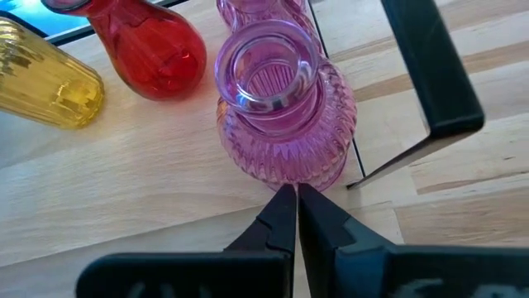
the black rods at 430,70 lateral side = Right.
